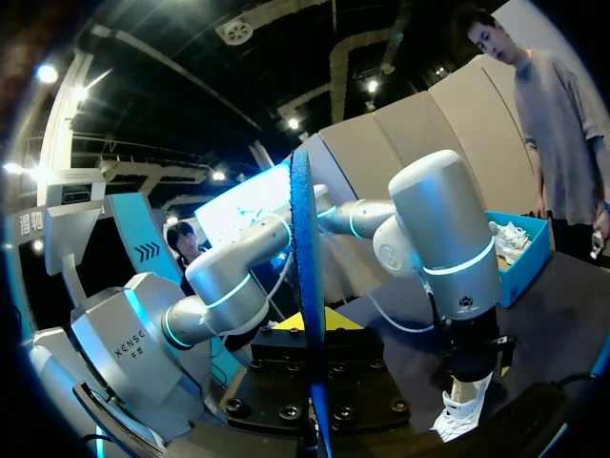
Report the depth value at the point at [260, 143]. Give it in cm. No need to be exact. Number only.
535

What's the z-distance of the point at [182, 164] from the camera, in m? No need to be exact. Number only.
4.34

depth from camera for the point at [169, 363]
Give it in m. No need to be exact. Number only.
0.27

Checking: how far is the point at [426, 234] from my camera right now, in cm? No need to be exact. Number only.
18

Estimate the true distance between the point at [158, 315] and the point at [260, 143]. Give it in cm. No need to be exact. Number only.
592

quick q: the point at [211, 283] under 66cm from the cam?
yes

